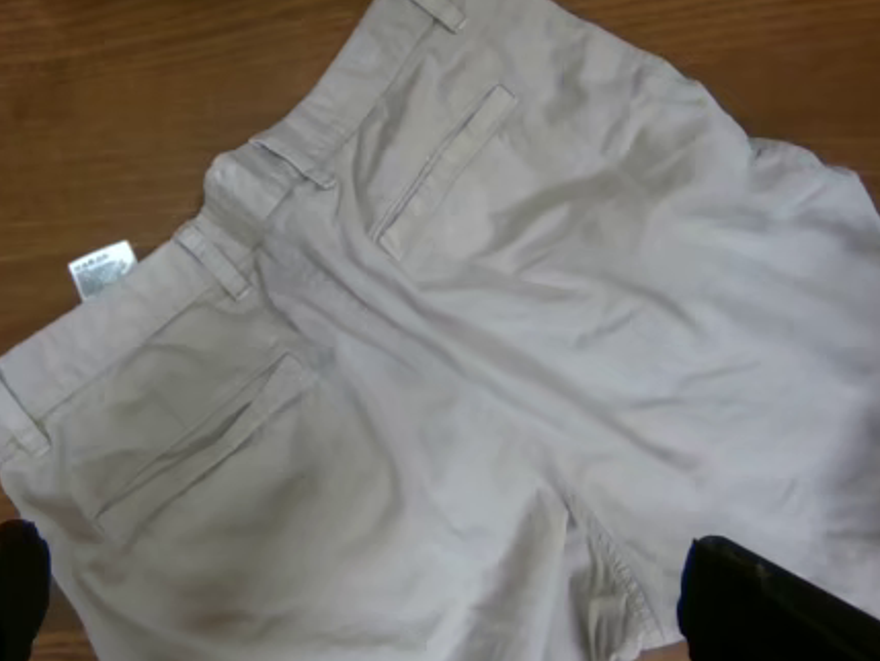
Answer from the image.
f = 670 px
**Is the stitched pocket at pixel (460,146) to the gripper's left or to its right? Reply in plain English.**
To line up with the stitched pocket at pixel (460,146), the gripper must shift right.

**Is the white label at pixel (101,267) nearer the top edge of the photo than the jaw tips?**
Yes.

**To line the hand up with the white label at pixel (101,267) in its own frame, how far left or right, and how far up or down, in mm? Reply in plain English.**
To line the gripper up with the white label at pixel (101,267) in its own frame, it should move 159 millimeters to the left and 71 millimeters down.

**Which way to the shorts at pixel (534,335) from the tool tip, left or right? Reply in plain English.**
To grasp the shorts at pixel (534,335), the jaws have to slide right.

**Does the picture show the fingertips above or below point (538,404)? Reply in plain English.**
The fingertips appear below point (538,404) in the picture.

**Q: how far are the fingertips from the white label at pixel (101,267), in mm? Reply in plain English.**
The white label at pixel (101,267) is located 344 millimeters from the end effector's fingertips.

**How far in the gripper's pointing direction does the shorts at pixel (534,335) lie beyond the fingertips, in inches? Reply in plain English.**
Depth-wise, along the approach, the shorts at pixel (534,335) lies in front of the fingers by 11.7 inches.

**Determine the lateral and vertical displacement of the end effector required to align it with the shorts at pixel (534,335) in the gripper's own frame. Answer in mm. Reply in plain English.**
The in-plane displacement from the gripper axis to the shorts at pixel (534,335) amounts to 101 millimeters to the right and 115 millimeters down.

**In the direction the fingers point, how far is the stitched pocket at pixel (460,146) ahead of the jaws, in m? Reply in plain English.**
The remaining forward travel before the fingers are even with the stitched pocket at pixel (460,146) is 0.356 meters.

